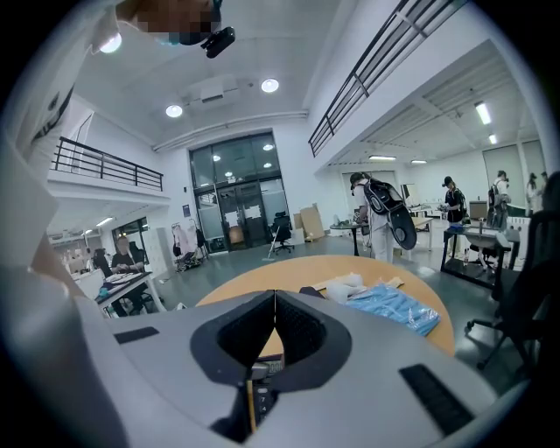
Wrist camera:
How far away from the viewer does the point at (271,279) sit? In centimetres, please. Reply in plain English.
The depth of the point at (271,279) is 70.6 centimetres.
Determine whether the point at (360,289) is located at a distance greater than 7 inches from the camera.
yes
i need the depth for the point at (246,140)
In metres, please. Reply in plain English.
The depth of the point at (246,140) is 4.458 metres.
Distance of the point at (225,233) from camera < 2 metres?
no
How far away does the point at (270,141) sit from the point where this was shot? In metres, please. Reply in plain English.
The point at (270,141) is at a depth of 4.547 metres.
